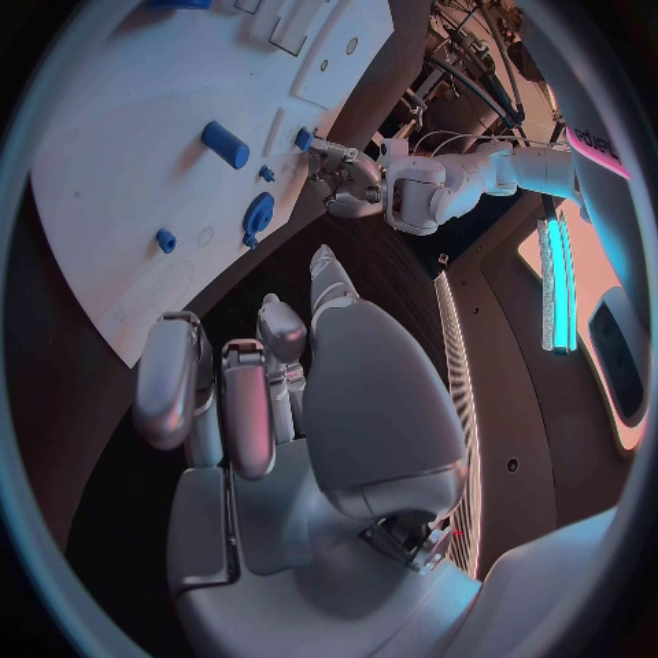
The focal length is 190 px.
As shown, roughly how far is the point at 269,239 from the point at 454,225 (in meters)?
3.028

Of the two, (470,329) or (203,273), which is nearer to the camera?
(203,273)

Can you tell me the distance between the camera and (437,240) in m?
2.422

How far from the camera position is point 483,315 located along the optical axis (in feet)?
5.066

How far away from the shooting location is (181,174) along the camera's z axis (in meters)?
0.099

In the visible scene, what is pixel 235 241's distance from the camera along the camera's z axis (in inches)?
10.12

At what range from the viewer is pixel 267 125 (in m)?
0.148

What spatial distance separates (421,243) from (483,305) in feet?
4.138

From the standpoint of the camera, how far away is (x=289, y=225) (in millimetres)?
473

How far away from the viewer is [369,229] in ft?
6.284

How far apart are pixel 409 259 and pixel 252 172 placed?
2.558 metres

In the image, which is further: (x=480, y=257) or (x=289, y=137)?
(x=480, y=257)

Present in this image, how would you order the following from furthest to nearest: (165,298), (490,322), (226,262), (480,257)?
(480,257) > (490,322) > (226,262) > (165,298)

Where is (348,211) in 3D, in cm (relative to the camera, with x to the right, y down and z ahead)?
(4.4, -17.0, 30.7)

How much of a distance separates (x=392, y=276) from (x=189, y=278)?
1921 millimetres

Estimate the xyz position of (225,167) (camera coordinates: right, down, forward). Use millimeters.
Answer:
(-97, -127, 140)

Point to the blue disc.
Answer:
(258, 211)

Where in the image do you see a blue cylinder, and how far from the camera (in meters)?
(226,144), 0.090 meters

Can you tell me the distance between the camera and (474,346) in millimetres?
1480
